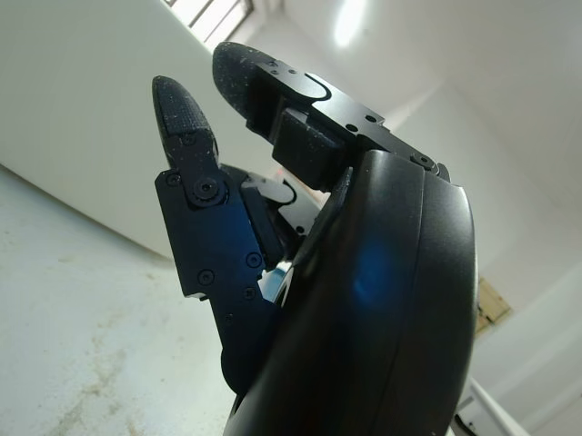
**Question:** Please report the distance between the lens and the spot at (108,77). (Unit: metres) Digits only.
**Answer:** 0.185

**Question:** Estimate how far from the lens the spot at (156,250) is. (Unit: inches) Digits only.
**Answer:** 9.9

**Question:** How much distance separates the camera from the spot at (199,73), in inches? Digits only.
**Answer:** 7.9

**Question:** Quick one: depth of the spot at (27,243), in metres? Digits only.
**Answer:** 0.168

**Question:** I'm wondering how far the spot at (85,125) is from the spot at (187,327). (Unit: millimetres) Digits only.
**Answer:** 169

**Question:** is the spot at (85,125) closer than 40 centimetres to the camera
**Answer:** Yes

